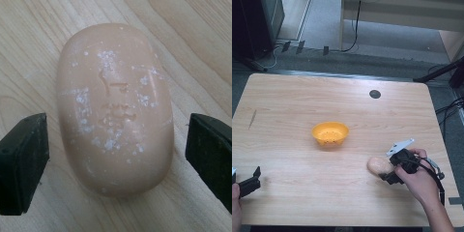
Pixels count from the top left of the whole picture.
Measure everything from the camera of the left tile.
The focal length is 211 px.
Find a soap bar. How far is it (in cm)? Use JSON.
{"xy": [114, 104], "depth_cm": 9.7}
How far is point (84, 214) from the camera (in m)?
0.117
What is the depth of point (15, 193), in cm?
6.6
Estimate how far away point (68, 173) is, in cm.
12.1
